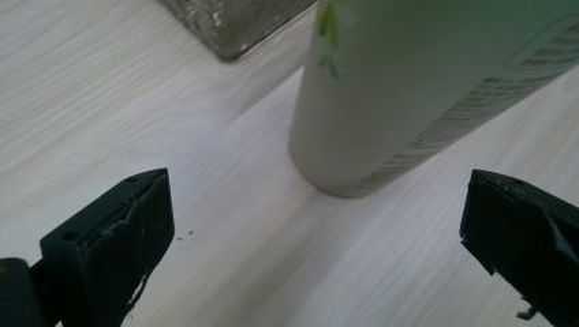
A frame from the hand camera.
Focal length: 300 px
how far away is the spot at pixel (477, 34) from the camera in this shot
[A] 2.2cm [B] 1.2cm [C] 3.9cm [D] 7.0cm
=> D
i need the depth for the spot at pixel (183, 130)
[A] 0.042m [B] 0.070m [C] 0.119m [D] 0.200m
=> D
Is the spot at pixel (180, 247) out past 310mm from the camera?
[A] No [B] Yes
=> A
